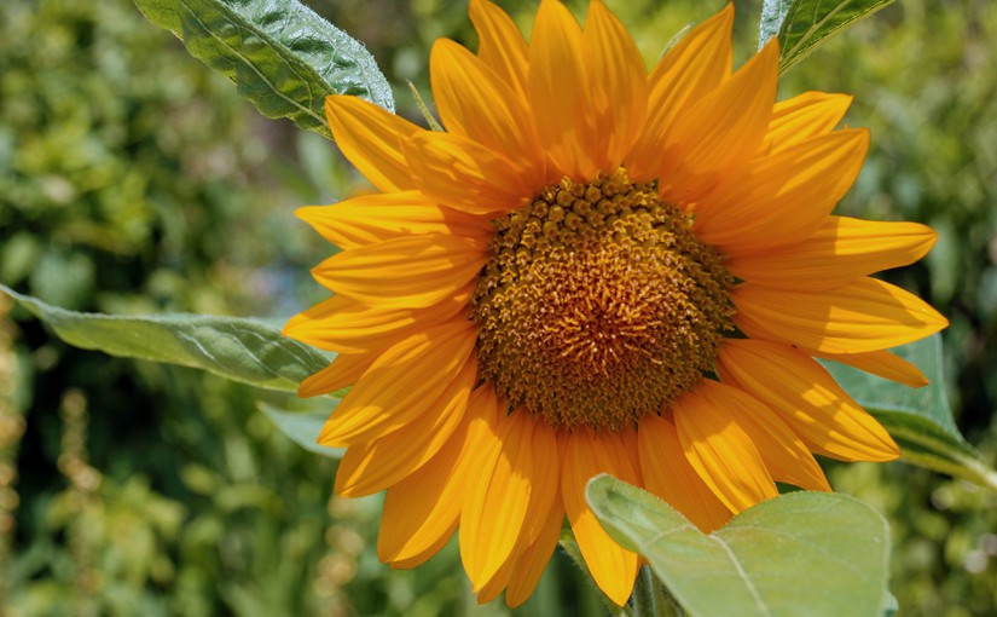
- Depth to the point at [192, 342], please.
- About 35.3 cm
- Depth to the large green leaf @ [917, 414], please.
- About 39.1 cm
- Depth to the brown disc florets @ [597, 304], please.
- About 37.7 cm
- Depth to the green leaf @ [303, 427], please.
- About 44.7 cm
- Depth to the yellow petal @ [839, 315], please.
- About 33.9 cm
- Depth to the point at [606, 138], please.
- About 34.6 cm
